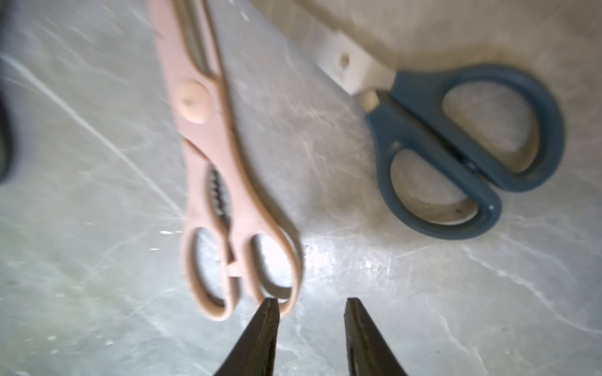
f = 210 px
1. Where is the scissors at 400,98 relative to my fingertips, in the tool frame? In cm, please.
right: 3.8 centimeters, up: 8.0 centimeters, forward: 3.1 centimeters
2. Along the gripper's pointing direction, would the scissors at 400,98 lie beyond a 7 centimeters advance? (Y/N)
N
